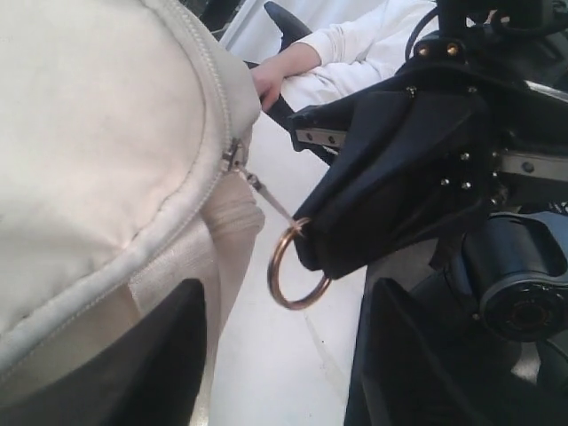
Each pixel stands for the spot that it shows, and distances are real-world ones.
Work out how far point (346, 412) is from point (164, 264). 0.23 metres
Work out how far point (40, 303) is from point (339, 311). 0.31 metres
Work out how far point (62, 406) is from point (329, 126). 0.18 metres
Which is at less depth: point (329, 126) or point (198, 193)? point (198, 193)
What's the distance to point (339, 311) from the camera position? 0.40 metres
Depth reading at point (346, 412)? 0.32 metres
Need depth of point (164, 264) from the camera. 0.15 metres
